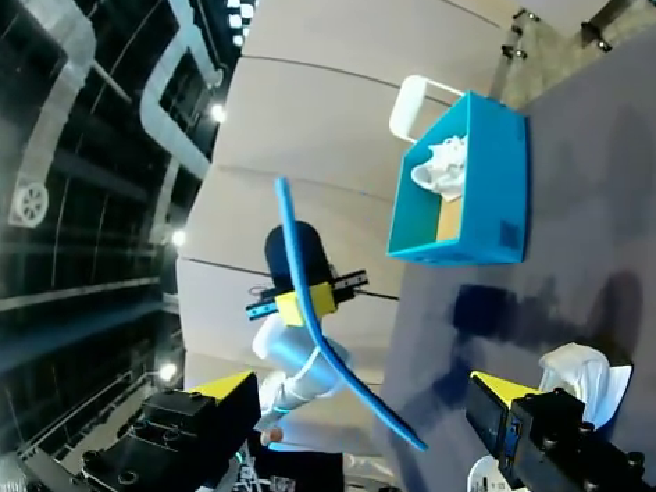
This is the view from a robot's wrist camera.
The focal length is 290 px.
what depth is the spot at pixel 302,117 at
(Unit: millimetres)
Approximately 1830mm.

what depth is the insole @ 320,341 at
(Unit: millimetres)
Approximately 186mm.

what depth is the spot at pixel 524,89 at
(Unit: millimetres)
Approximately 1437mm.

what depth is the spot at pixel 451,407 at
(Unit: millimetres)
Approximately 518mm.

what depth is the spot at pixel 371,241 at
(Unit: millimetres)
Approximately 1873mm.

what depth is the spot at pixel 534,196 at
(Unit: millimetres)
Approximately 415mm.

